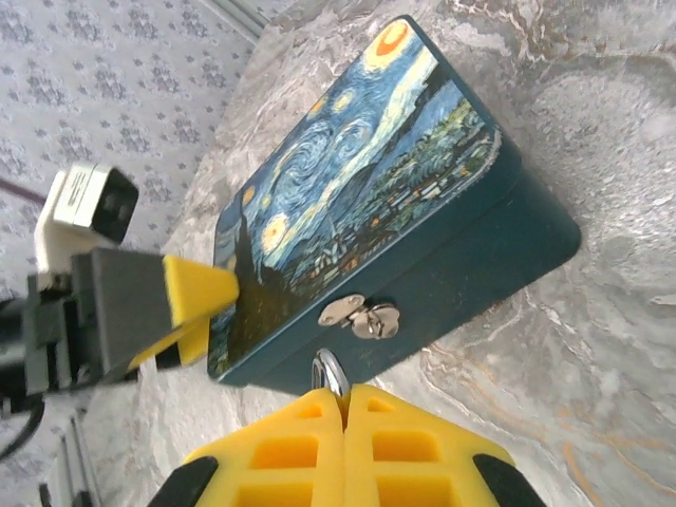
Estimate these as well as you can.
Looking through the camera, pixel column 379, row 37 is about 8.3 inches away.
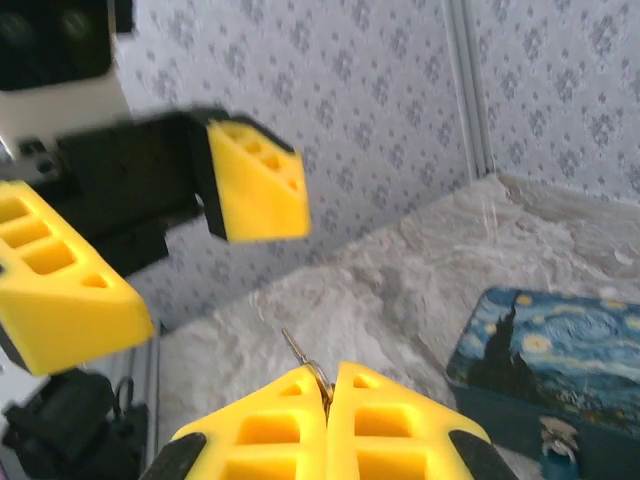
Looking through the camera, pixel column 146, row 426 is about 19.3 inches away.
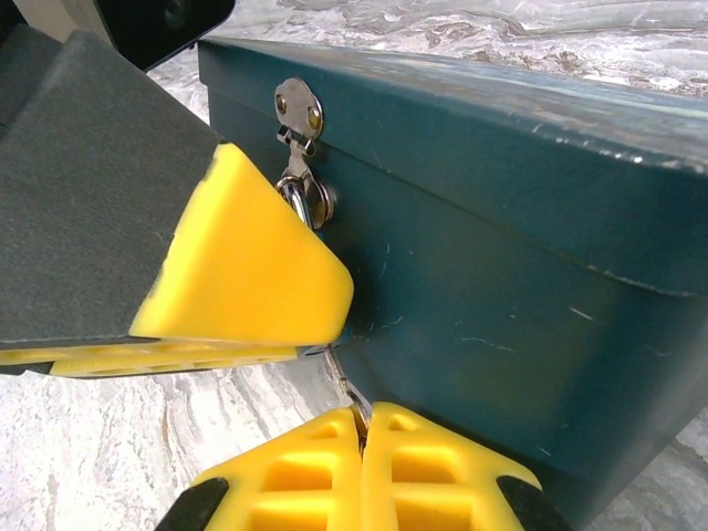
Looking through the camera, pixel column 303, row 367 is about 8.0 inches away.
